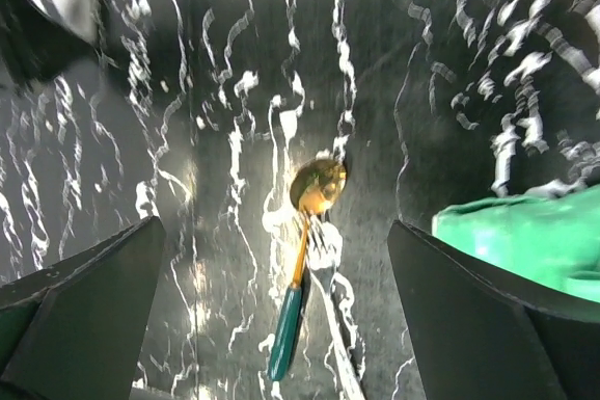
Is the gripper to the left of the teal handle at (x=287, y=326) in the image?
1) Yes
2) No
1
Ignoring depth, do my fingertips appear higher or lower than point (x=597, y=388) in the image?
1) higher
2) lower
1
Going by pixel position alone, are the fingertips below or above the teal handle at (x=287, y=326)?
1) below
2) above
2
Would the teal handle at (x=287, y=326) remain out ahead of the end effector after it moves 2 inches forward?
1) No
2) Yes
1
